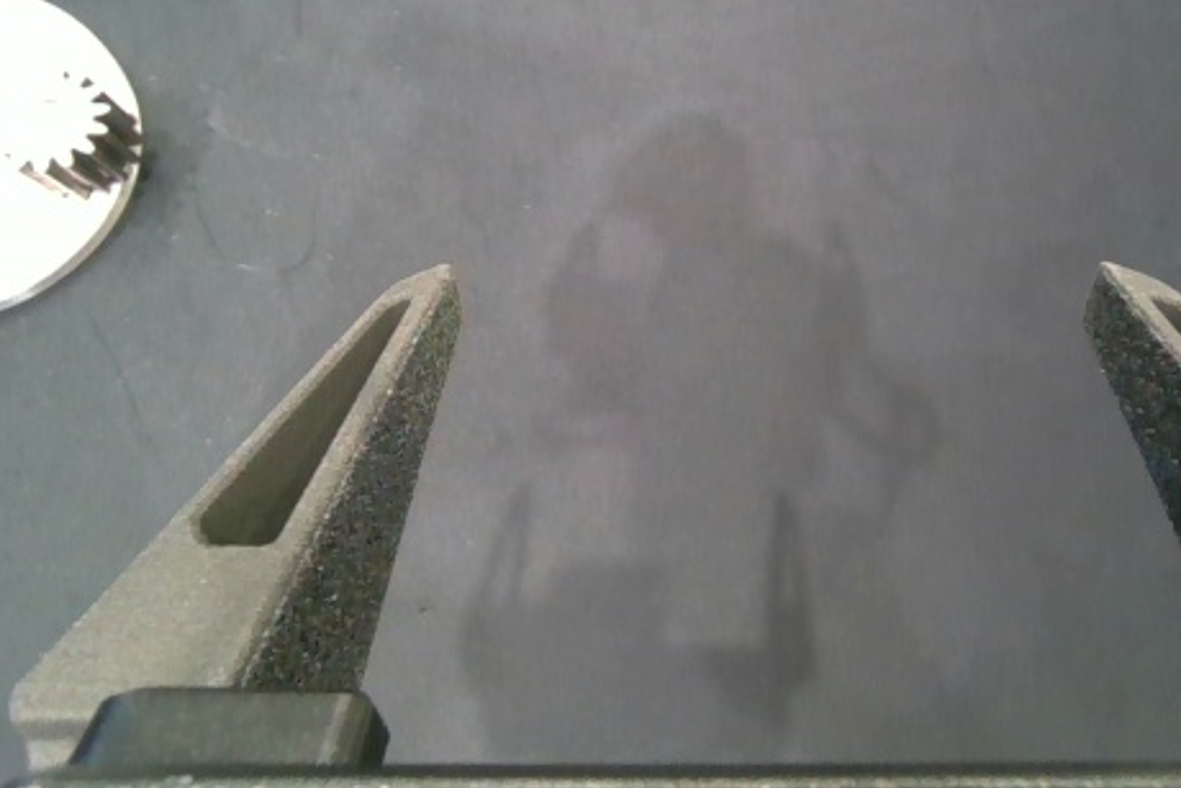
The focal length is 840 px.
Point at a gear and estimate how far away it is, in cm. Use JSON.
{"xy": [60, 134], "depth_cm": 29.3}
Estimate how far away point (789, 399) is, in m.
0.34
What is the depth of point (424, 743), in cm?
29.5
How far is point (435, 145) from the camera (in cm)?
34.5
